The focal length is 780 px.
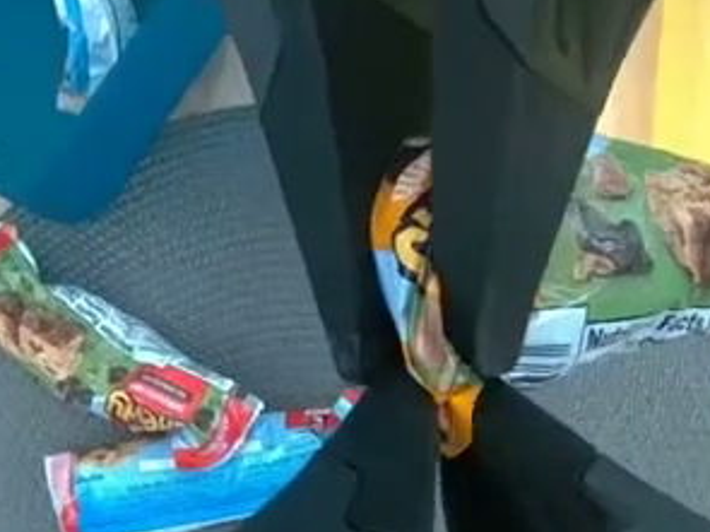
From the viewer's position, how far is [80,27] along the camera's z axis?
30.9cm

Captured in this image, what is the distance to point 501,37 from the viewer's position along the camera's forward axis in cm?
8.1

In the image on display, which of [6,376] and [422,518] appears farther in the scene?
[6,376]

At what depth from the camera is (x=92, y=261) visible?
0.310 m

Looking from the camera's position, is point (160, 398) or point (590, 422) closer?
point (160, 398)

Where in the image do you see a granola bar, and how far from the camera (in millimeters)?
(672,241), 112 millimeters

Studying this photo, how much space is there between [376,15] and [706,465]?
0.256 m

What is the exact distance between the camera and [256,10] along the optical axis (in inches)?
3.71

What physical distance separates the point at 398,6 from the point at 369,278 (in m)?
0.039

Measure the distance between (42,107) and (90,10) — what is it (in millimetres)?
46

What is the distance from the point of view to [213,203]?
316 mm

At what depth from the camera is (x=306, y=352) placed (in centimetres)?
30.2

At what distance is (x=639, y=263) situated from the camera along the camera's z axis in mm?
109

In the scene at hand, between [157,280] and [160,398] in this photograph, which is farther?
[157,280]

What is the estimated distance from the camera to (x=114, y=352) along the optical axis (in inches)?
11.02

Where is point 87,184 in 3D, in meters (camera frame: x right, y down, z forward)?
(-0.101, -0.031, 0.295)

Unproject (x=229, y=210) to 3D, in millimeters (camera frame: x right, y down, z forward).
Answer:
(-50, -22, 315)

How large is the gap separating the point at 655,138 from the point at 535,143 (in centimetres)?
26.2
